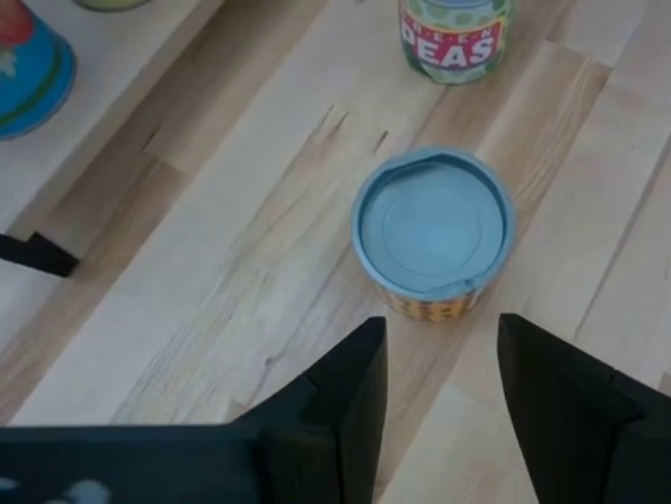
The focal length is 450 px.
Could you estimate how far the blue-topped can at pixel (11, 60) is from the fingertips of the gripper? 0.221 m
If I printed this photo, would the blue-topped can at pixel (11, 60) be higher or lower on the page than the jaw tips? higher
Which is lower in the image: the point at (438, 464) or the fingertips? the point at (438, 464)
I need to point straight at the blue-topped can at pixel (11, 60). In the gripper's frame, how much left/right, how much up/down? left by 0.178 m / up by 0.069 m
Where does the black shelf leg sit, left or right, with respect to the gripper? left
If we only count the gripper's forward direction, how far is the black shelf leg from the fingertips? 0.111 m
